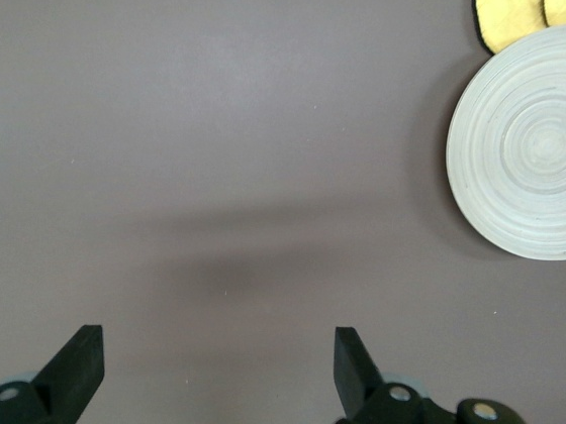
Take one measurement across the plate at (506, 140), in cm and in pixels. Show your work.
Actual size ~ 26.3 cm
Edges: (506, 48), (506, 249)
Size in the image = 249 - 48 = 201 px
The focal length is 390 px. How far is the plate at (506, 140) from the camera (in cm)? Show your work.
Distance = focal length * actual size / size in the image = 390 * 26.3 / 201 = 51.0 cm
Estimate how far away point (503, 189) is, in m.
0.516
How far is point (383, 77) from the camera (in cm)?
50.9
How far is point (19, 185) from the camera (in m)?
0.534
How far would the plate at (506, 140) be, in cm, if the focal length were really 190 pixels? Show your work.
Distance = focal length * actual size / size in the image = 190 * 26.3 / 201 = 24.9 cm
